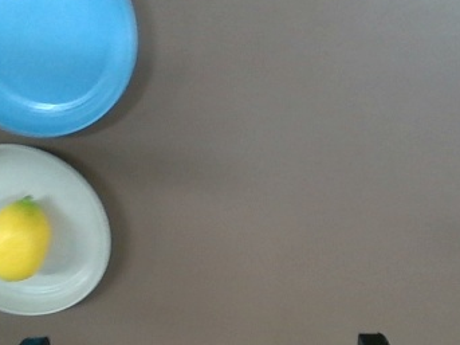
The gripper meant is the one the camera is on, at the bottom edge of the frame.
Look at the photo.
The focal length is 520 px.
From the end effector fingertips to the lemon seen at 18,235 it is 0.410 metres.
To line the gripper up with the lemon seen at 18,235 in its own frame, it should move 0.208 metres left and 0.062 metres down.
